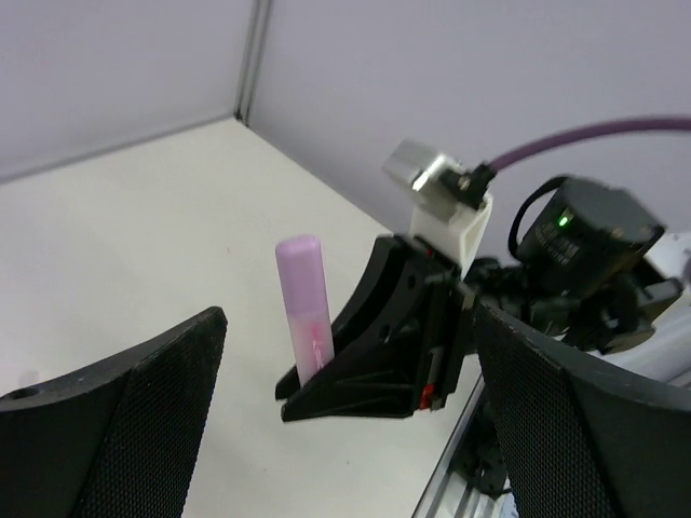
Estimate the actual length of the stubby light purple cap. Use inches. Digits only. 1.6
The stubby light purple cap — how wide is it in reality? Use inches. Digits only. 0.9
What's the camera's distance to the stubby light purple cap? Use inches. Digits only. 8.4
